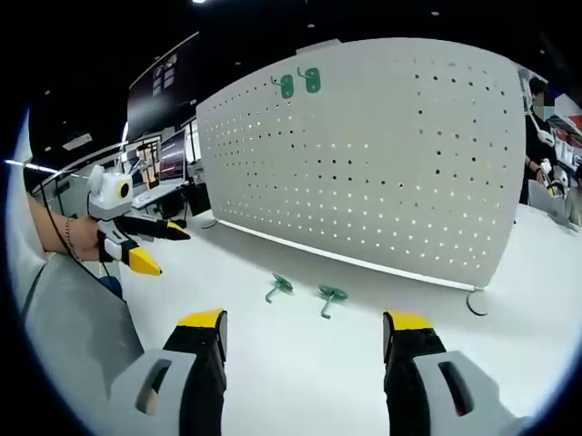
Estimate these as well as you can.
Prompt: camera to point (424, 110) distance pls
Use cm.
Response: 17.8

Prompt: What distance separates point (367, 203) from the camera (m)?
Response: 0.281

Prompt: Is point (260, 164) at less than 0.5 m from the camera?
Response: yes

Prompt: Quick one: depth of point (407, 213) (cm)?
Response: 24.9

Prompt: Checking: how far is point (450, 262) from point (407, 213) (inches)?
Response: 4.3

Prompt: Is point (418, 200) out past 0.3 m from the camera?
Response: no

